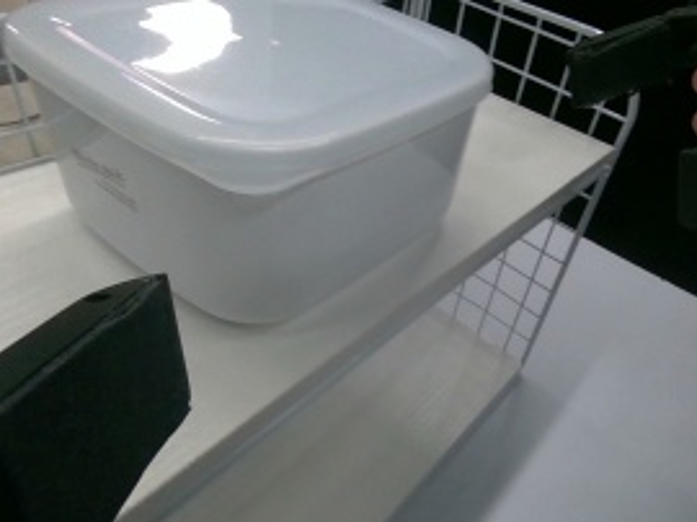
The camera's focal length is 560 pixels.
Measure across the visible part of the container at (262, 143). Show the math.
Actual span ≈ 13.2 cm
Edges: (58, 162), (460, 162)
Span in the image = 460 - 58 = 402 px
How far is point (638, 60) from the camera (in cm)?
22.2
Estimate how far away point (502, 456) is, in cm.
39.5
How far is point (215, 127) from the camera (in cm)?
12.7
